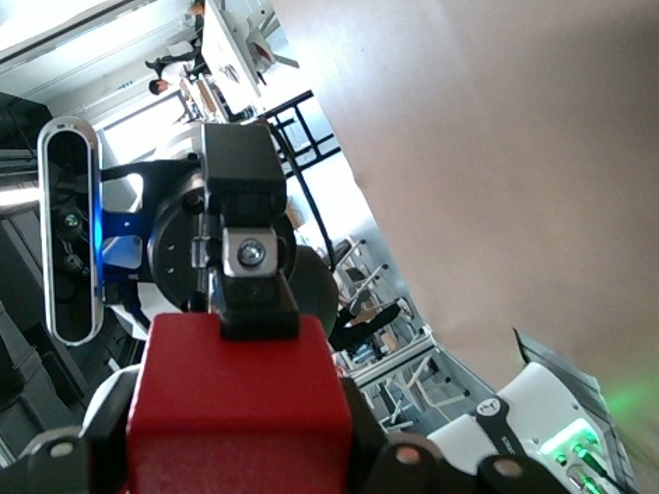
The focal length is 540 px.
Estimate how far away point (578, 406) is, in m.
0.772
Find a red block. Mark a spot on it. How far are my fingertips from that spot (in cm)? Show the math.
Where the fingertips would meet: pixel (243, 402), depth ≈ 16.4 cm
Red block: pixel (239, 427), depth ≈ 11.8 cm
Ahead = object depth - fingertip depth = 11.8 - 16.4 = -4.6 cm
Right of the fingertips ≈ 0.2 cm
Down from the fingertips ≈ -1.1 cm
Distance = √(ahead² + right² + down²) = √((-4.6)² + 0.2² + (-1.1)²) = 4.7 cm
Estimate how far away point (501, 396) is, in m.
0.817
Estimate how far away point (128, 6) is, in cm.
144.1
